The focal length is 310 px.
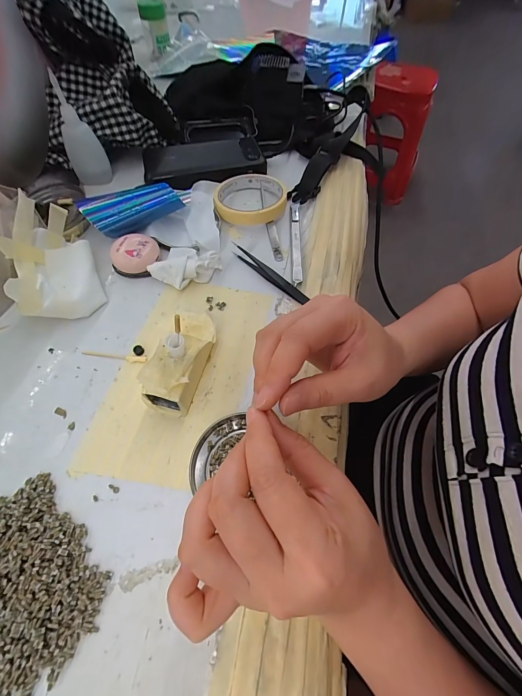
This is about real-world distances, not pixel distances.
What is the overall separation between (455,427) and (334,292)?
0.167 meters

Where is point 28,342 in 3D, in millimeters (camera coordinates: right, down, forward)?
(-213, -5, 282)

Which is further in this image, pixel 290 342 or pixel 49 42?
pixel 49 42

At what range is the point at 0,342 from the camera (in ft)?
0.923

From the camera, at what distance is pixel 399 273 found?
6.278 ft

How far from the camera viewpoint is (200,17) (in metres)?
0.828

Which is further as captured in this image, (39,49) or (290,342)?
(39,49)

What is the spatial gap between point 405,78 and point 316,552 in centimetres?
198.6

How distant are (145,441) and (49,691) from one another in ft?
0.456

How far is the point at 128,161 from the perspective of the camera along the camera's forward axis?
0.421 metres

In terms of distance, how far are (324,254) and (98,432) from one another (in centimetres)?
28.2

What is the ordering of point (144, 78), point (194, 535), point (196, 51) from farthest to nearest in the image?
point (196, 51)
point (144, 78)
point (194, 535)

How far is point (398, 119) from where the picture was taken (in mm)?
1496

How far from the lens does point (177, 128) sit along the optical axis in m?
0.437

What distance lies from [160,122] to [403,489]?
543 mm

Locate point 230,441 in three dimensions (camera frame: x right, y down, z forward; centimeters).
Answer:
(-2.3, 7.2, 23.8)

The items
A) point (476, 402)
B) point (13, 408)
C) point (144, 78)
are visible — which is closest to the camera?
point (476, 402)

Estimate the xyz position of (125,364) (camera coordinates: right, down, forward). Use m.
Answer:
(-0.120, 0.015, 0.273)

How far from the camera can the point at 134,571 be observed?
0.655ft

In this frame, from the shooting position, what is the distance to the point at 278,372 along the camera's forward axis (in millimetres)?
167

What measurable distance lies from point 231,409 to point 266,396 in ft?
0.318

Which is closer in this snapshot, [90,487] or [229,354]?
[90,487]

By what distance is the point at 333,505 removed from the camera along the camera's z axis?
158mm
